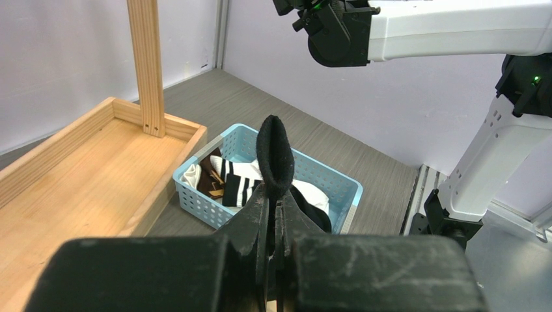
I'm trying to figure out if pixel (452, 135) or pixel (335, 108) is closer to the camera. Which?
pixel (452, 135)

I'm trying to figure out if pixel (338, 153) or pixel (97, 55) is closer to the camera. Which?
pixel (97, 55)

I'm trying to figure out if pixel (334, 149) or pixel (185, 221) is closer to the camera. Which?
pixel (185, 221)

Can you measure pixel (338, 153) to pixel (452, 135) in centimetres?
28.9 cm

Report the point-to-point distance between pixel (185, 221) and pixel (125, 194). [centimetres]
12.0 cm

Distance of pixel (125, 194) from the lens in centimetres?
50.5 cm

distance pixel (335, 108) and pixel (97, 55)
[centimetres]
60.9 cm

